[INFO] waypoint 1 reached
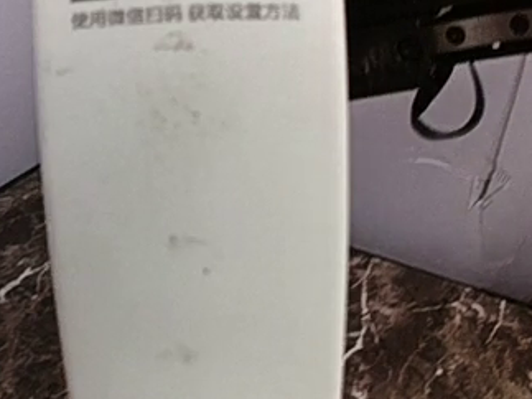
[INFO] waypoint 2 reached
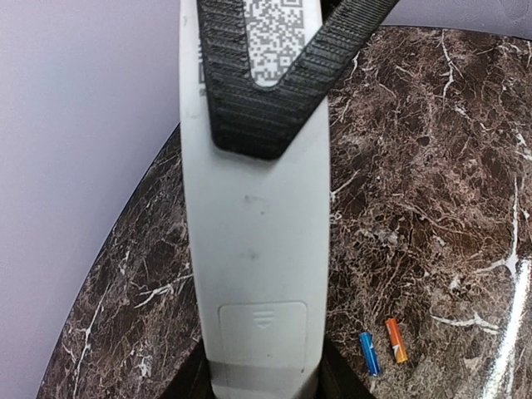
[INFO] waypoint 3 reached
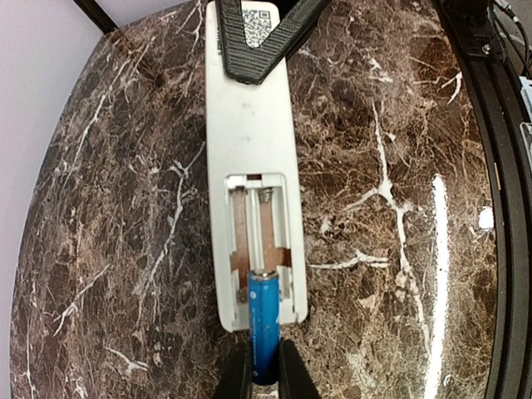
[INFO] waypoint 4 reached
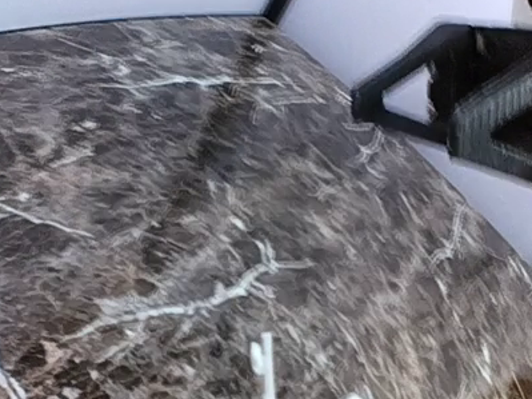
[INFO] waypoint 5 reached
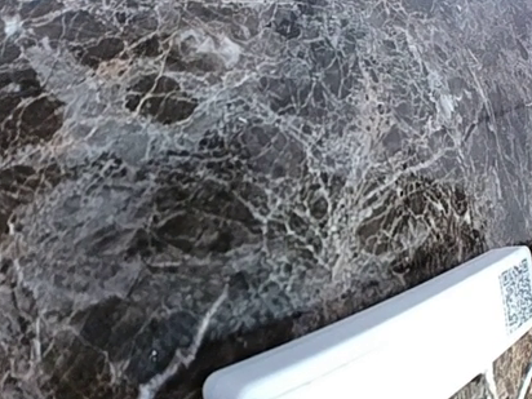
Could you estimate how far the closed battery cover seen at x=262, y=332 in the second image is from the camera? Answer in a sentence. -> The depth at the closed battery cover seen at x=262, y=332 in the second image is 7.2 cm.
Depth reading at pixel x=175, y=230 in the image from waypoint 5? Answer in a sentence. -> Along the camera's viewing axis, pixel x=175, y=230 in the image from waypoint 5 is 11.1 cm out.
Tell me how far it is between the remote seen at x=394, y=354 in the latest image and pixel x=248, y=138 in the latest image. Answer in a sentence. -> The Euclidean distance from the remote seen at x=394, y=354 in the latest image to pixel x=248, y=138 in the latest image measures 7.3 cm.
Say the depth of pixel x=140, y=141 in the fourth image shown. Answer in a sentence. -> Relative to the camera, pixel x=140, y=141 in the fourth image shown sits at a depth of 41.5 cm.
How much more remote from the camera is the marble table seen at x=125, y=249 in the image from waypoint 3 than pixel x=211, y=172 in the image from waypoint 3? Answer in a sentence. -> Taking pixel x=211, y=172 in the image from waypoint 3 as the reference, the marble table seen at x=125, y=249 in the image from waypoint 3 is farther away by 21.1 cm.
